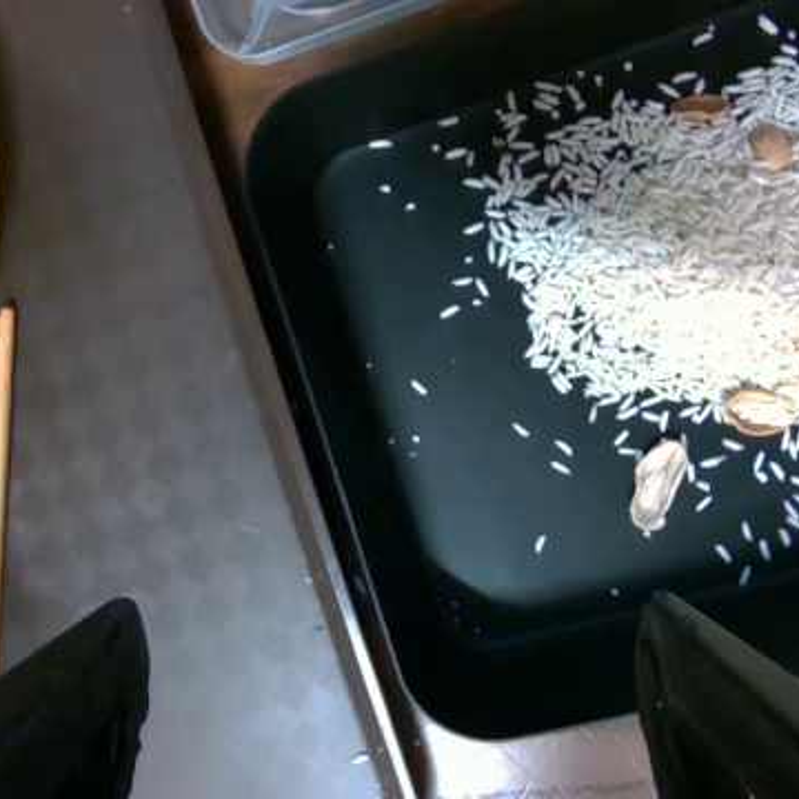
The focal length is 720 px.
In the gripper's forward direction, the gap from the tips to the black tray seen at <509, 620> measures 11 cm.
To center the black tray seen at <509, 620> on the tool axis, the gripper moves 4 cm to the right and 9 cm down.
